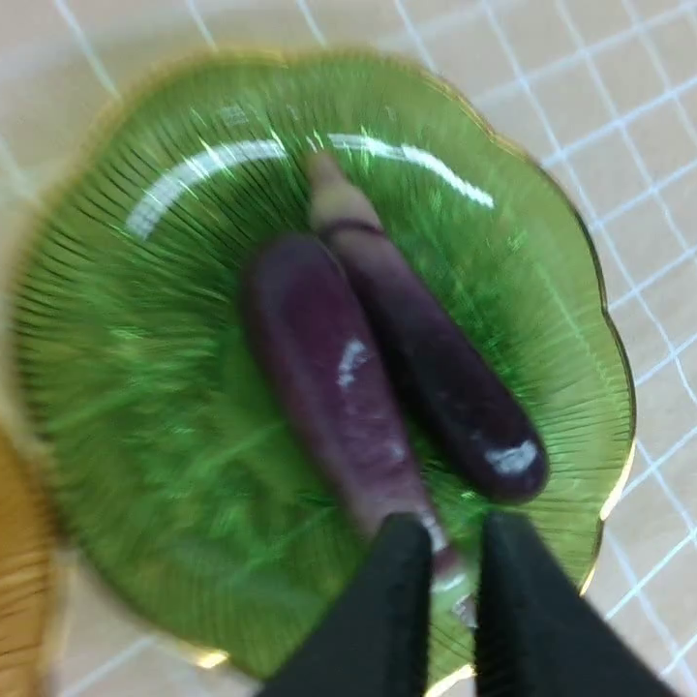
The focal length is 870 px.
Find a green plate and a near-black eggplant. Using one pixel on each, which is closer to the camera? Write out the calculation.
Green plate: pixel (155, 561), depth ≈ 29.7 cm
Near-black eggplant: pixel (445, 359), depth ≈ 32.9 cm
Depths: 29.7 < 32.9
Answer: green plate
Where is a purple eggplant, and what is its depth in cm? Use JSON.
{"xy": [339, 387], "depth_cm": 30.7}
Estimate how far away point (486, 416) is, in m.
0.331
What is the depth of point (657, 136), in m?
0.506
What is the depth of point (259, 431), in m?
0.342
